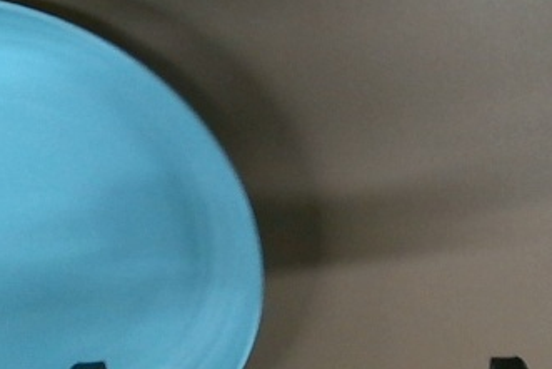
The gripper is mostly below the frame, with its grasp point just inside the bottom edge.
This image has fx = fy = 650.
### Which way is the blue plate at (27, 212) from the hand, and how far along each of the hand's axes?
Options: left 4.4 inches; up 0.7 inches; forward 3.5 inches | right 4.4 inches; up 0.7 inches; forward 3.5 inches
left 4.4 inches; up 0.7 inches; forward 3.5 inches

